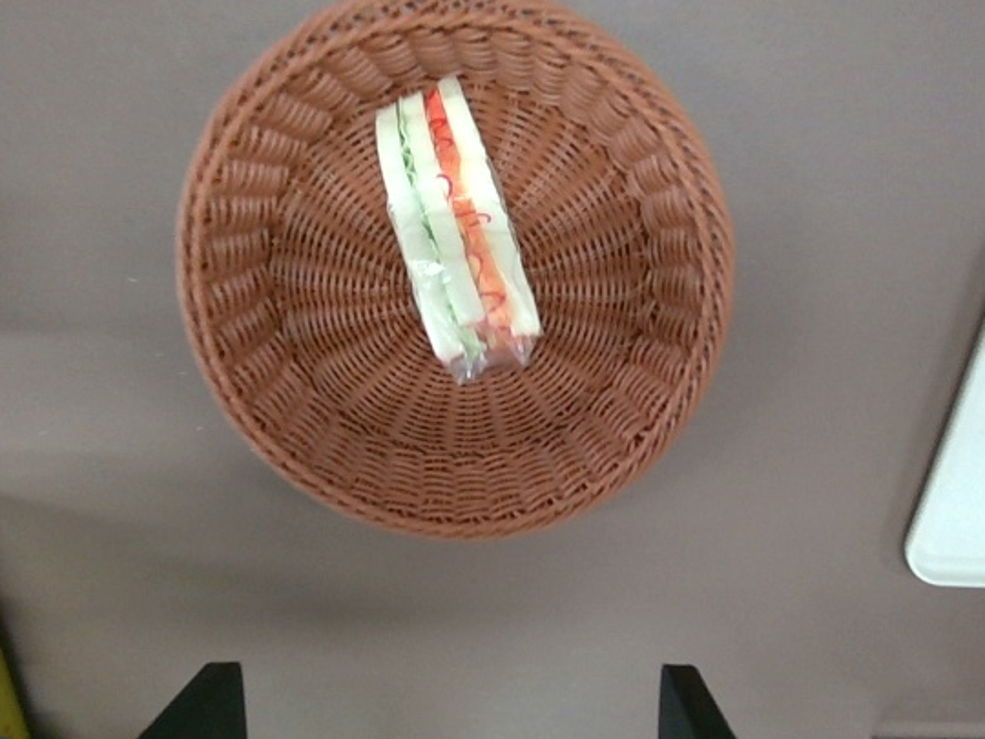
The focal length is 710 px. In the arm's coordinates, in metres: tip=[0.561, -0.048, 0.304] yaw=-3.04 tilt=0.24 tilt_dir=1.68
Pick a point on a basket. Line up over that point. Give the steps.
Basket: at (287, 391)
Spot straight below the gripper: (485, 337)
Offset right in the picture ≈ -0.120 m
Offset up in the picture ≈ -0.025 m
Picture right, in the arm's axes = (cos(yaw), sin(yaw)) = (cos(-3.04), sin(-3.04)) = (-0.995, -0.101)
Picture up, in the arm's axes = (-sin(yaw), cos(yaw)) = (0.101, -0.995)
Move = offset right * picture right + offset up * picture up = -0.120 * (-0.995, -0.101) + (-0.025) * (0.101, -0.995) = (0.117, 0.037) m
Goal = tip + move = (0.561, -0.048) + (0.117, 0.037) = (0.678, -0.011) m
Distance to move = sqrt(0.117^2 + 0.037^2) = 0.123 m
Already lined up (within 0.02 m)? 0.123 >= 0.02, so no
